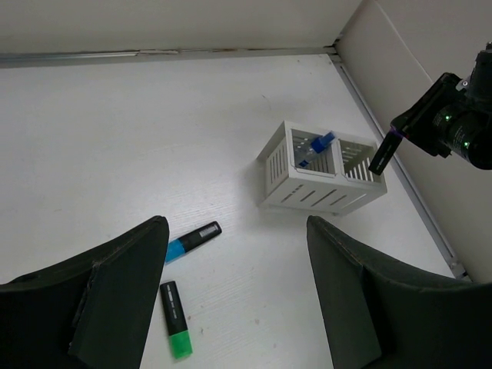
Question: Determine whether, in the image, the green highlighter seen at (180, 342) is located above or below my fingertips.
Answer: below

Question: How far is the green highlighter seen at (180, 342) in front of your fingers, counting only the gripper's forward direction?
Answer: around 1.4 centimeters

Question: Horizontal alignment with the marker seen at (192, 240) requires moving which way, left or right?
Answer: left

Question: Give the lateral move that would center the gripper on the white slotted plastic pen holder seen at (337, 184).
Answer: 14.7 centimeters right

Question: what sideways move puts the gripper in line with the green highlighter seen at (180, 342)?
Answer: 8.8 centimeters left

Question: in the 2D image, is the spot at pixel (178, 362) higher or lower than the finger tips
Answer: lower

